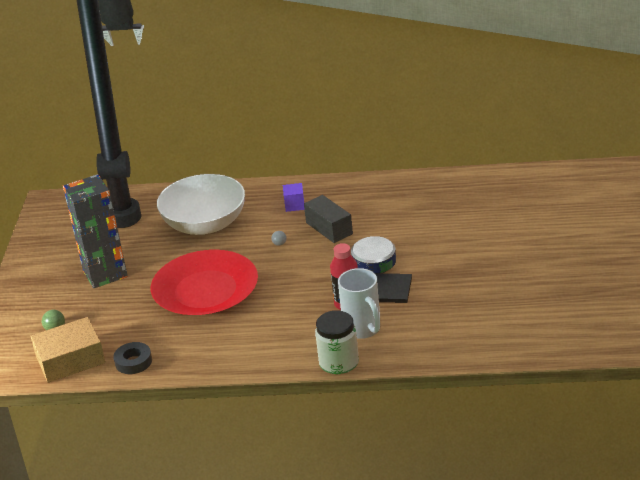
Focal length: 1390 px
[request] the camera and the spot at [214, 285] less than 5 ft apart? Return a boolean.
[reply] false
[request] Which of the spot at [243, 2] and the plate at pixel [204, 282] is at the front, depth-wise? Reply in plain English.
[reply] Checking the spot at [243, 2] against the plate at pixel [204, 282], the one with less depth is the plate at pixel [204, 282].
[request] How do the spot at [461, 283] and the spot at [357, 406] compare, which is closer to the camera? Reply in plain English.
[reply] Of the two, the spot at [461, 283] and the spot at [357, 406], the one nearest the camera is the spot at [461, 283].
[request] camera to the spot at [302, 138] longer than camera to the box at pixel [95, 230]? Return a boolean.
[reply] true
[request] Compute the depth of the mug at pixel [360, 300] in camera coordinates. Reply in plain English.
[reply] From the viewpoint of this photo, the mug at pixel [360, 300] is 8.0 ft away.
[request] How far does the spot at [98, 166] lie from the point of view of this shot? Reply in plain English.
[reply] Looking through the camera, the spot at [98, 166] is about 9.1 ft away.
